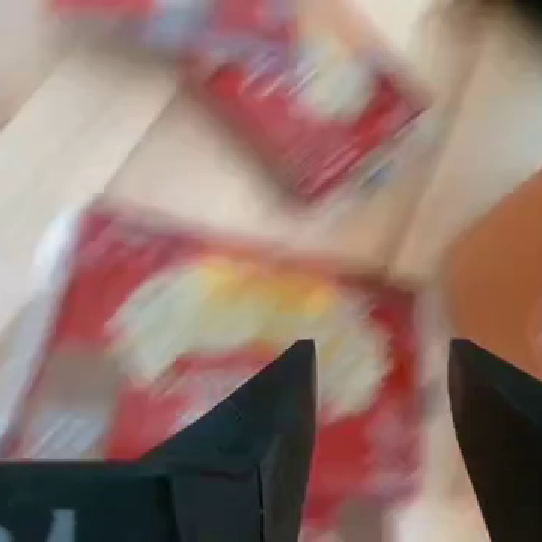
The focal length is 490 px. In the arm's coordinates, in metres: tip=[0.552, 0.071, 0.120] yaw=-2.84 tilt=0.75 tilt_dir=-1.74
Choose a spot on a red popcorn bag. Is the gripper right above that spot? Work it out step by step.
Red popcorn bag: pixel (225, 339)
Spot straight below the gripper: (259, 387)
Error right in the picture ~ -0.020 m
Error up in the picture ~ 0.018 m
Picture right, in the arm's axes = (cos(yaw), sin(yaw)) = (cos(-2.84), sin(-2.84)) = (-0.955, -0.297)
Picture up, in the arm's axes = (-sin(yaw), cos(yaw)) = (0.297, -0.955)
Move = error right * picture right + error up * picture up = -0.020 * (-0.955, -0.297) + 0.018 * (0.297, -0.955) = (0.024, -0.011) m
New position = tip + move = (0.552, 0.071) + (0.024, -0.011) = (0.576, 0.060) m
Distance to move = sqrt(0.024**2 + (-0.011)**2) = 0.026 m
Lined up (within 0.02 m)? 0.026 >= 0.02, so no
